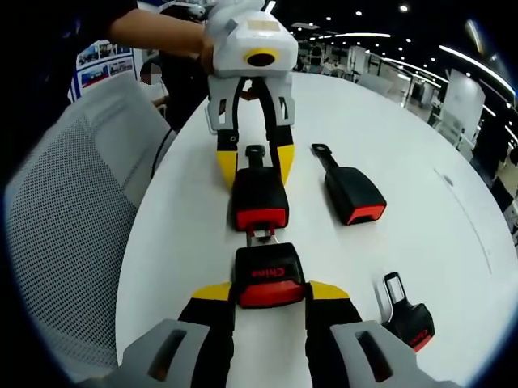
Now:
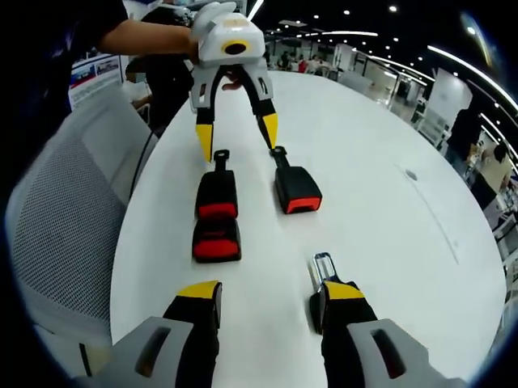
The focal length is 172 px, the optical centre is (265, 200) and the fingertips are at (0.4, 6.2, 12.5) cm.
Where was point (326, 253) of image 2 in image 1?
[396, 273]
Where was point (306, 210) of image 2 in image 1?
[366, 220]
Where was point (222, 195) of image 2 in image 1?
[264, 198]
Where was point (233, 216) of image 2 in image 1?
[282, 225]
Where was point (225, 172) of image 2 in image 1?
[264, 169]
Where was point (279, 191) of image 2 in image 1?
[337, 196]
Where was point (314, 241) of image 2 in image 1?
[380, 258]
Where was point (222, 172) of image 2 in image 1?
[260, 169]
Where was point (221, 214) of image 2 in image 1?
[266, 223]
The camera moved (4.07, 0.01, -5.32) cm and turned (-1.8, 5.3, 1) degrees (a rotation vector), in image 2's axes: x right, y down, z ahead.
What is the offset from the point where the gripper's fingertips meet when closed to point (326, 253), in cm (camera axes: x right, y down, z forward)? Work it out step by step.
Match in image 1: (396, 273)
Lens distortion: too large to triangulate
Depth by eye ≈ 18.3 cm
Right of the camera ≈ 7.1 cm
Down from the camera ≈ 6.2 cm
From the fingertips = (right, down, depth) − fingertips = (7.1, 6.2, 18.3) − (0.4, 6.2, 12.5) = (6.7, 0.0, 5.8) cm
Is that point where the fingertips would close? no
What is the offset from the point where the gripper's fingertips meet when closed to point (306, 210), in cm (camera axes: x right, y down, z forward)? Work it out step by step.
Match in image 1: (366, 220)
Lens distortion: too large to triangulate
Depth by eye ≈ 22.4 cm
Right of the camera ≈ 5.5 cm
Down from the camera ≈ 1.4 cm
From the fingertips = (right, down, depth) − fingertips = (5.5, 1.4, 22.4) − (0.4, 6.2, 12.5) = (5.1, -4.8, 9.9) cm
Is that point where the fingertips would close? no
